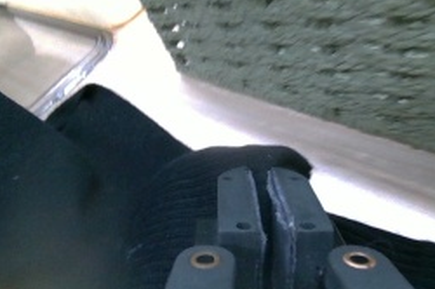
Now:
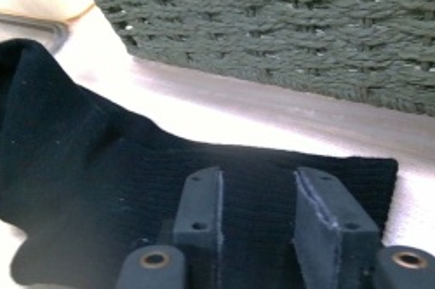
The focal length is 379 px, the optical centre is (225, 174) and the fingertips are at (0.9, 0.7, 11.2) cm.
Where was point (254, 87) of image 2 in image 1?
[312, 124]
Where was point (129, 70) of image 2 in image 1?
[179, 90]
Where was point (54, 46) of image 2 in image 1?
[98, 55]
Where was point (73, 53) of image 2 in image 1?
[116, 65]
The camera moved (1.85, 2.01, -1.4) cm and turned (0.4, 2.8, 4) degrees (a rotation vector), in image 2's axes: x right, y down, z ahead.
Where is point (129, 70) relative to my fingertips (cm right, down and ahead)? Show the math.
In image 1: (179, 90)
Lens distortion: small
With the camera's turn undone = (179, 90) rotated by (-0.4, -2.8, -4) degrees = (154, 96)
Disparity in y = 96 - 70 = 26 px
Pixels from centre = 96 - 174 = -78 px
Depth = (focal length · move down - pixels from centre · move ahead) / disparity = (379 · 2.01 - (-78) · (-1.4)) / 26 = (761.79 - 109.2) / 26 = 652.59 / 26 = 25.1 cm
Right of the camera = (x - centre x) · depth / focal length = (129 - 225) · 25.1 / 379 = -6.4 cm
Down from the camera = (y - centre y) · depth / focal length = (70 - 174) · 25.1 / 379 = -6.9 cm
From the fingertips = (right, down, depth) - fingertips = (-6.4, -6.9, 25.1) - (0.9, 0.7, 11.2) = (-7.3, -7.6, 13.9) cm
Between the fingers? no
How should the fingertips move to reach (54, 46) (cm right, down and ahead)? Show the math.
In image 1: (98, 55)
Lens distortion: small
With the camera's turn undone = (98, 55) rotated by (-0.4, -2.8, -4) degrees = (69, 66)
Disparity in y = 66 - 46 = 20 px
Pixels from centre = 66 - 174 = -108 px
Depth = (focal length · move down - pixels from centre · move ahead) / disparity = (379 · 2.01 - (-108) · (-1.4)) / 20 = (761.79 - 151.2) / 20 = 610.59 / 20 = 30.5 cm
Right of the camera = (x - centre x) · depth / focal length = (54 - 225) · 30.5 / 379 = -13.8 cm
Down from the camera = (y - centre y) · depth / focal length = (46 - 174) · 30.5 / 379 = -10.3 cm
From the fingertips = (right, down, depth) - fingertips = (-13.8, -10.3, 30.5) - (0.9, 0.7, 11.2) = (-14.7, -11.0, 19.3) cm
Between the fingers? no
